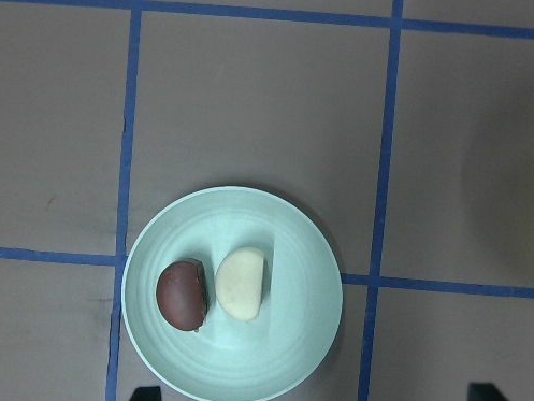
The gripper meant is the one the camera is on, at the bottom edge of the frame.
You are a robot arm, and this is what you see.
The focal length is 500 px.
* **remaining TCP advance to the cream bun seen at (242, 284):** 11 in
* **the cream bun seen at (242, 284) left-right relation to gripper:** left
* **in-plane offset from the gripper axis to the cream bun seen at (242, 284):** left 2 in, down 1 in
